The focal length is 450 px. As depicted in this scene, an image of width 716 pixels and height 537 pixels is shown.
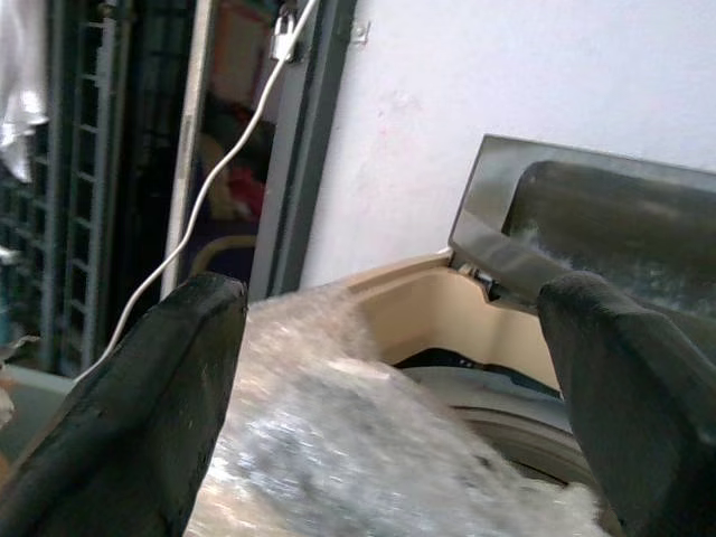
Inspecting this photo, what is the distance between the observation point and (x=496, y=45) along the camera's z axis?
24.68 inches

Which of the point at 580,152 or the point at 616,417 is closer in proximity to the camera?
the point at 616,417

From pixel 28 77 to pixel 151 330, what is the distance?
133.8cm

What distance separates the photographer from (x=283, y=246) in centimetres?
84.2

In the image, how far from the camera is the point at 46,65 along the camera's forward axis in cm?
104.7

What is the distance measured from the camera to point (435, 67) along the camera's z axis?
0.671 metres

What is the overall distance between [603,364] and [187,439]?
0.225ft

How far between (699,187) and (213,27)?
79.9 cm

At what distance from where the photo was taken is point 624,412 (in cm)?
7.0

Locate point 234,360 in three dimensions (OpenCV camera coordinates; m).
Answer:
(-0.025, 0.021, 0.095)

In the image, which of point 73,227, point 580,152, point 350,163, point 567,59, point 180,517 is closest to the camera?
point 180,517

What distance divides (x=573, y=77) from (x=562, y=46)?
0.145 ft

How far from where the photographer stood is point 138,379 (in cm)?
6.2

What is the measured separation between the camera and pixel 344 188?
0.791m

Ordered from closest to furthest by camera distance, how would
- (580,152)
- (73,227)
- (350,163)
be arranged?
1. (580,152)
2. (350,163)
3. (73,227)

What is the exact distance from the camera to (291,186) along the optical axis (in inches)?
31.93

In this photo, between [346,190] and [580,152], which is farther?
[346,190]

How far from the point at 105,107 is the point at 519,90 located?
36.91 inches

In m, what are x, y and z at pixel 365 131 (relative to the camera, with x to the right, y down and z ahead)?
(0.017, -0.215, 0.751)

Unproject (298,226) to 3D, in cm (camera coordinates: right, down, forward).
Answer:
(-10.4, -6.3, 82.9)

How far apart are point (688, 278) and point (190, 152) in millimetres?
865

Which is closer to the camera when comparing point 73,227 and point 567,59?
point 567,59

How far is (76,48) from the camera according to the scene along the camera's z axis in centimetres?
100.9
